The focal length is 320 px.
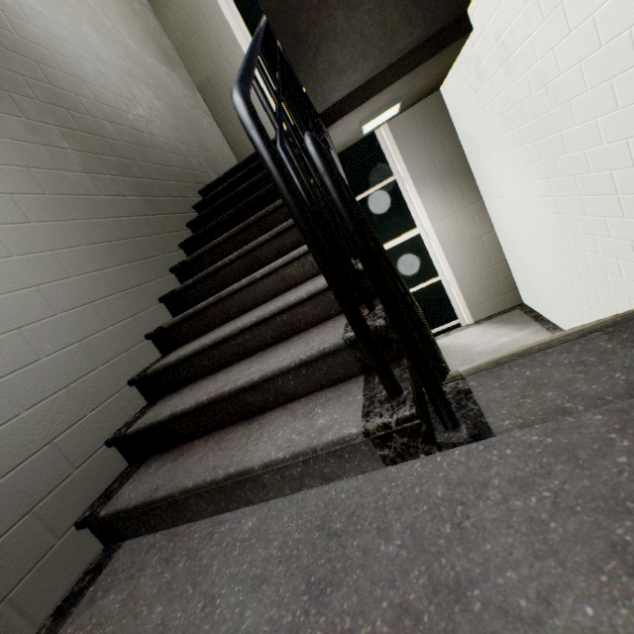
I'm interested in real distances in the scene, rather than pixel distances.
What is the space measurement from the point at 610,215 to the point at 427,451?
2.39 m

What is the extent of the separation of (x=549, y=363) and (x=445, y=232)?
4285 millimetres

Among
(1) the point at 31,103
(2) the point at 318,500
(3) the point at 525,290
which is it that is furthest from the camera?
(3) the point at 525,290

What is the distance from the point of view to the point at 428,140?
4.51 meters

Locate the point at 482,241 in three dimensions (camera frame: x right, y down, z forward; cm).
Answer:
(253, -115, 483)

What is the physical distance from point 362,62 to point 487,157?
1.97 metres

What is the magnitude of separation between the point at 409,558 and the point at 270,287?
4.58 feet

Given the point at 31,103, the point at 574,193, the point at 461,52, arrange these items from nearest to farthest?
the point at 31,103 → the point at 574,193 → the point at 461,52

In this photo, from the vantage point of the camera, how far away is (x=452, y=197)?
4.70m

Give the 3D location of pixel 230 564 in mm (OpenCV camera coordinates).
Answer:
(-261, 743, 953)

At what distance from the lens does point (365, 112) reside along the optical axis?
3.45 meters

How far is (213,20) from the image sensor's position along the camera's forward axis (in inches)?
176

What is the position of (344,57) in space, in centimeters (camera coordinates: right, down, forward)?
(23, -216, 264)

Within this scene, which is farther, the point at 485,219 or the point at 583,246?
the point at 485,219

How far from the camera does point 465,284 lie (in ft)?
16.7

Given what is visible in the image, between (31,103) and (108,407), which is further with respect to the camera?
(31,103)

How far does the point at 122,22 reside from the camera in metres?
3.58

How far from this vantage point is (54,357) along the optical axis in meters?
1.53

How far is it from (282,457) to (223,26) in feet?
19.2

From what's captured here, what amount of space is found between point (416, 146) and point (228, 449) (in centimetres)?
480

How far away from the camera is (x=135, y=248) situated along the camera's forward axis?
2.30 meters

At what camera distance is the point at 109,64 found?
299cm

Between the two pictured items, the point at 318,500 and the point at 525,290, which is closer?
the point at 318,500
